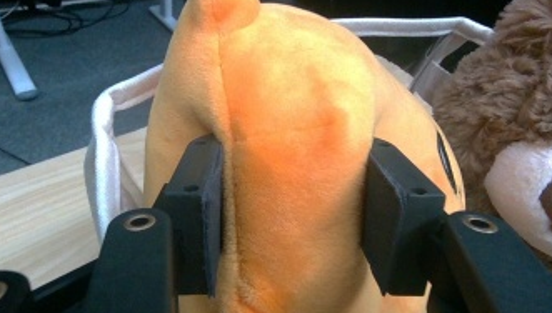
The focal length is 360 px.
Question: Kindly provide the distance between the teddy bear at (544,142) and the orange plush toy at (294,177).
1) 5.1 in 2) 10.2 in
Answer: 1

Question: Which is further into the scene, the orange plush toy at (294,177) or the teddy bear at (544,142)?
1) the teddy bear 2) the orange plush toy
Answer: 1

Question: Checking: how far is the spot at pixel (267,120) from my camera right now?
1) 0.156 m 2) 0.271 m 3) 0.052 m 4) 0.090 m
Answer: 4

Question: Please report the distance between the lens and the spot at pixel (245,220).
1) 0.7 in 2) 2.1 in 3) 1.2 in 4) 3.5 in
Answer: 4

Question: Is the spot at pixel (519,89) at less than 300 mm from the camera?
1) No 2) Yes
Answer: 2

